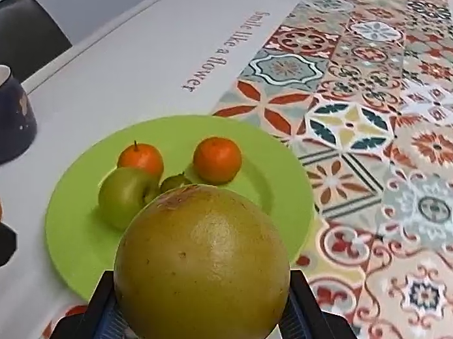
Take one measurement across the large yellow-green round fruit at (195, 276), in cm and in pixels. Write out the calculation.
True size ≈ 4.4 cm
Edges: (121, 310), (280, 238)
Size in pixels = √((280 − 121)² + (310 − 238)²) = 175 px
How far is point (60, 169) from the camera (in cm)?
39.3
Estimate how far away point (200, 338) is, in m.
0.088
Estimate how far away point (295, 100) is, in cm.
44.6
